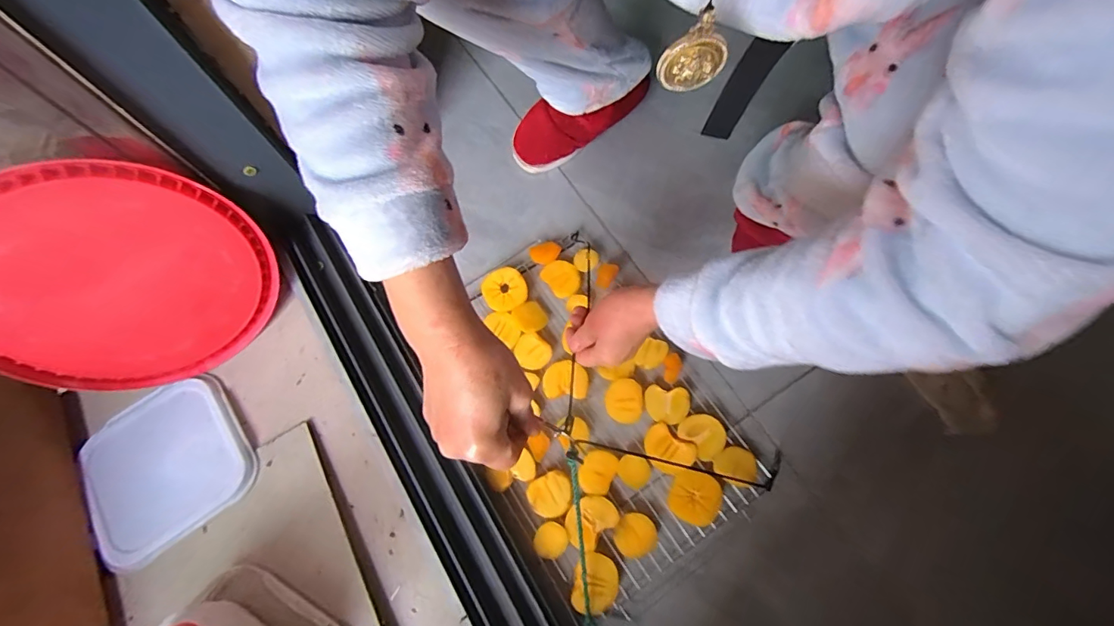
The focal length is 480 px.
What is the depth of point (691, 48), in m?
0.240
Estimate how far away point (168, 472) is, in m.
0.604
